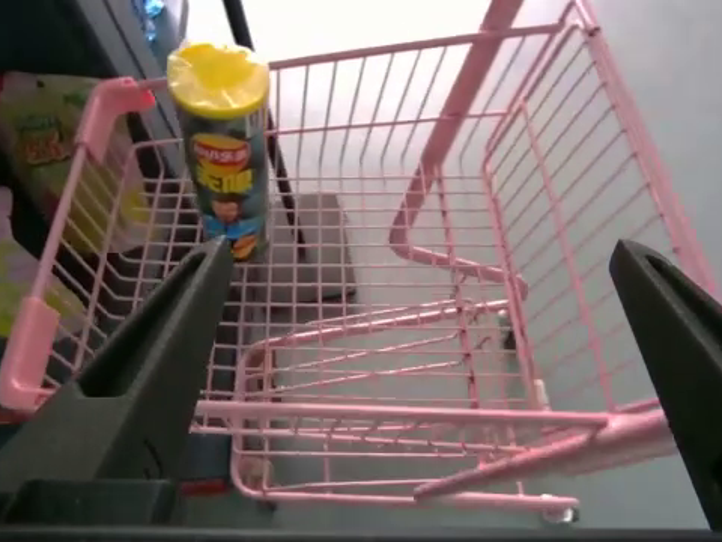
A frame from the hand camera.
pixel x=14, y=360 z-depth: 33.1 centimeters
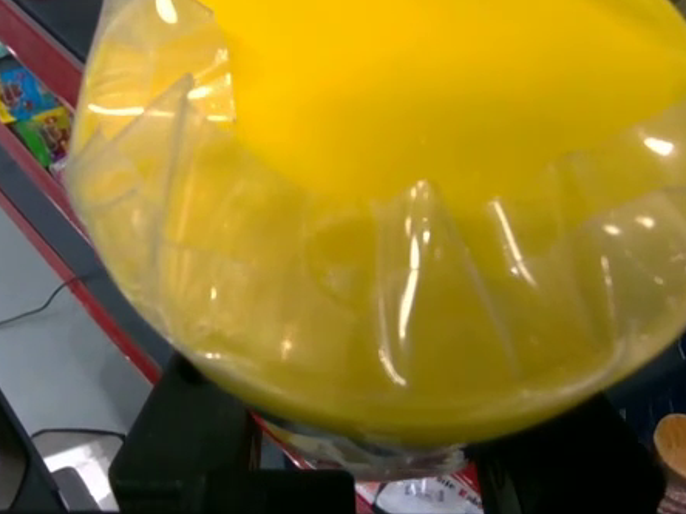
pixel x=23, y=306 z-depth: 121.6 centimeters
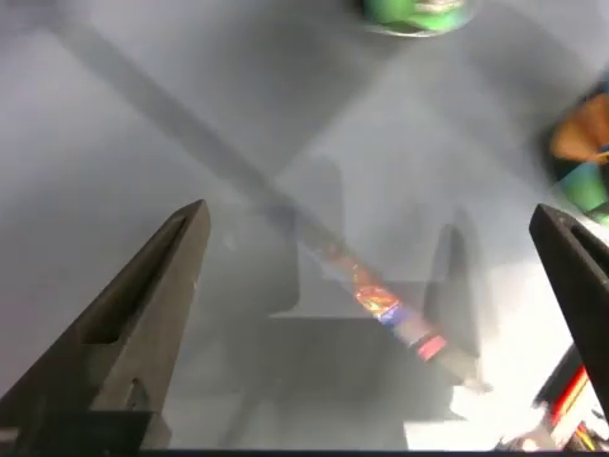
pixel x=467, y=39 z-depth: 20.7 centimeters
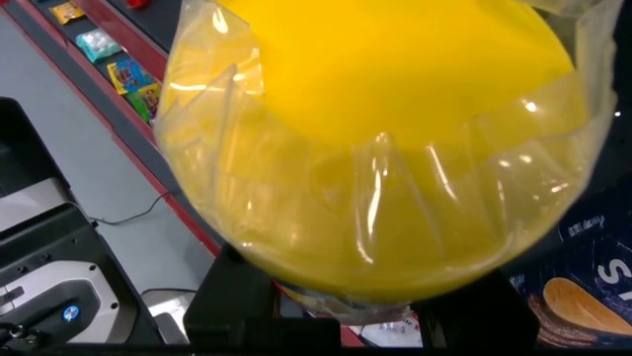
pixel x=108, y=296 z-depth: 38.5 centimeters
